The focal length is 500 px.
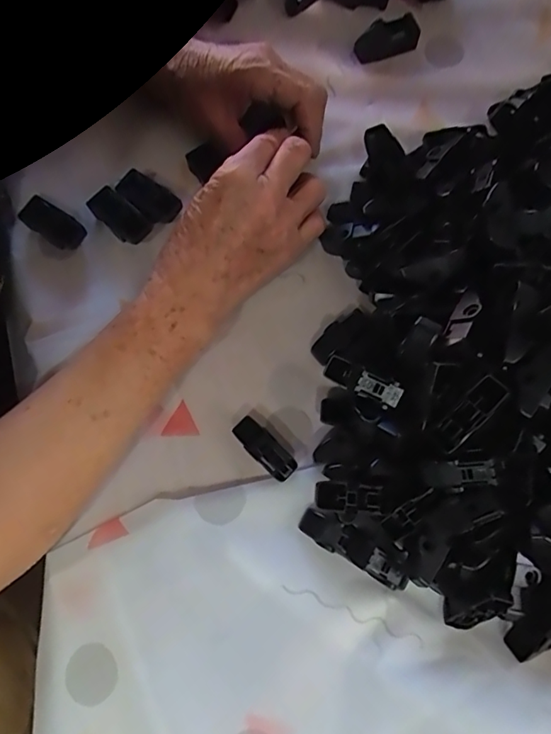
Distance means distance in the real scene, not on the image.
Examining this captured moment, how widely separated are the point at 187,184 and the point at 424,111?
0.20 meters

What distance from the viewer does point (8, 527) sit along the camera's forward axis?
0.28m

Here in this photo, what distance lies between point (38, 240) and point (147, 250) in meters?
0.08

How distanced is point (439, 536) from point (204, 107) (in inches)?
12.82

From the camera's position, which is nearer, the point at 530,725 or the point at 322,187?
the point at 530,725

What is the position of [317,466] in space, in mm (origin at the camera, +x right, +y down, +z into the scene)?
(28, 67, 337)

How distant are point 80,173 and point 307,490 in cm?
29.4

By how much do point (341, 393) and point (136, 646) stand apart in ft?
0.65

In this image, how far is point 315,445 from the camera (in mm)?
341

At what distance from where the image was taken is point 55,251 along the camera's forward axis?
1.240 feet

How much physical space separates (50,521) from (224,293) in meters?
0.17

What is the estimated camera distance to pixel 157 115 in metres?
0.37

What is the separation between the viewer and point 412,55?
0.42 meters

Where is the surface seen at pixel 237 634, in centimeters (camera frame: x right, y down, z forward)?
(-2.2, 15.6, 29.5)

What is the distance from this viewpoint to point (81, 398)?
0.981 ft

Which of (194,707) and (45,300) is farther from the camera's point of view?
(45,300)

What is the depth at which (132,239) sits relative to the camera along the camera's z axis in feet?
1.21

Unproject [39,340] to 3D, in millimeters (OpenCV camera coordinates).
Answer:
(-169, -19, 361)

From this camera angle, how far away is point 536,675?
0.29 metres

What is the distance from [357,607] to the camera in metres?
0.31

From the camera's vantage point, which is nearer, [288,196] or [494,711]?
[494,711]
